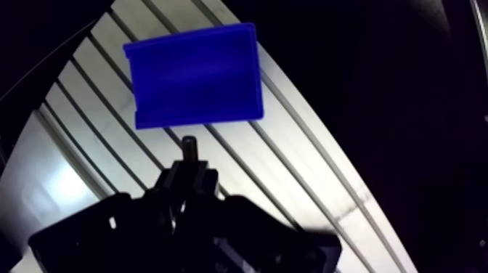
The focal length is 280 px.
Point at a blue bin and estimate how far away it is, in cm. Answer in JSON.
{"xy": [195, 67], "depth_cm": 35.2}
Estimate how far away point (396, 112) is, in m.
1.250
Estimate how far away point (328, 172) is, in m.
0.384
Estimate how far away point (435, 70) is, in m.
1.153
